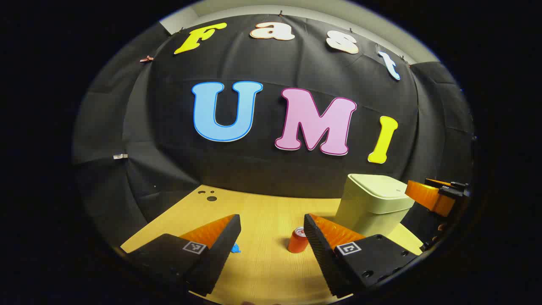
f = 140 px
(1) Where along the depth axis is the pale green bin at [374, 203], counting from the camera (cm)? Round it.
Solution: 23 cm.
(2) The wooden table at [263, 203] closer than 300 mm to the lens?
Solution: No.
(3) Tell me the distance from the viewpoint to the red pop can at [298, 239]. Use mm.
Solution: 320 mm.
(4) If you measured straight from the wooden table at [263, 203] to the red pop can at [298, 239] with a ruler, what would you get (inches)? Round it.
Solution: 14 in.
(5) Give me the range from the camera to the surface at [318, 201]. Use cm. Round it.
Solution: 70 cm.
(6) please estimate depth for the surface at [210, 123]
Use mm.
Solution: 563 mm.
